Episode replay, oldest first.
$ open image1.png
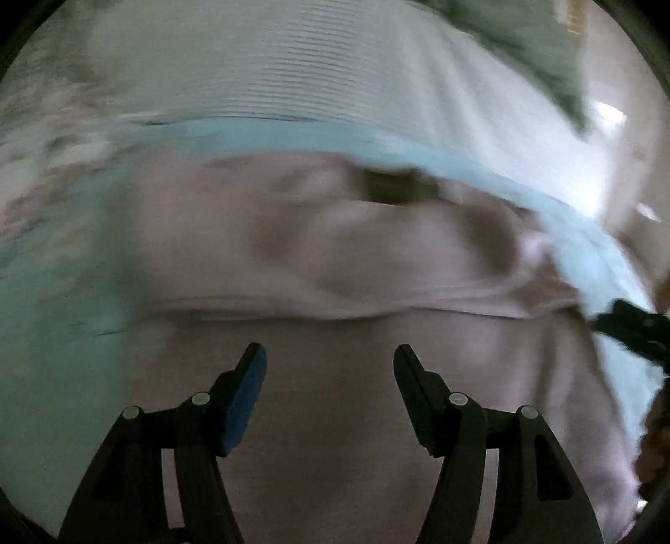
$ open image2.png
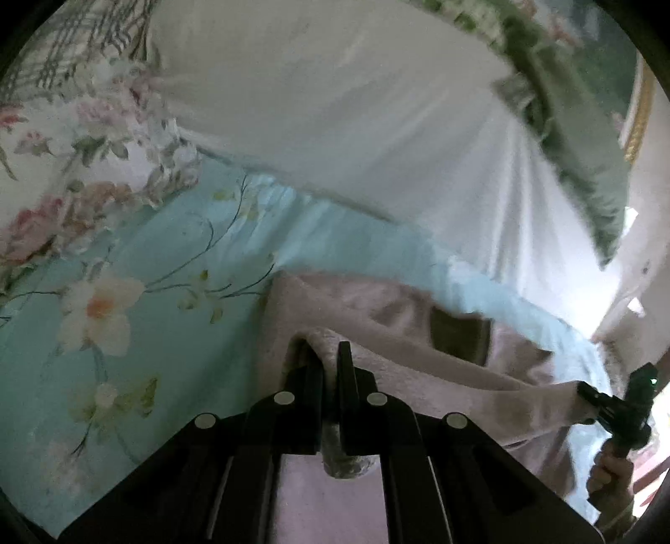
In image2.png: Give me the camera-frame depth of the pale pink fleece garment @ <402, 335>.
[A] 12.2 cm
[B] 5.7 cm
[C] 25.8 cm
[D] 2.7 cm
C
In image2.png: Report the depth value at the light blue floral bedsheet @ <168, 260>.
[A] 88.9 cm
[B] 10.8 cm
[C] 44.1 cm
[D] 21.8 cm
D
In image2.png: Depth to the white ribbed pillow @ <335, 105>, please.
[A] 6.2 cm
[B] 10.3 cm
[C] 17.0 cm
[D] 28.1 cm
D
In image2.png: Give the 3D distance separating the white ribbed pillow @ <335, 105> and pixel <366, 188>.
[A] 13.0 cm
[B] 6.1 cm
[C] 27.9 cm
A
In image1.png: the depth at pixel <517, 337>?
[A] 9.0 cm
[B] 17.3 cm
B
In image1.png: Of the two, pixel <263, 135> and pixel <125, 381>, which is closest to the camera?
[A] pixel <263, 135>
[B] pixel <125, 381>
B
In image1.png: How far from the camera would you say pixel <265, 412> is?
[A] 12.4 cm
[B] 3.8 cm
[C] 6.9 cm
A
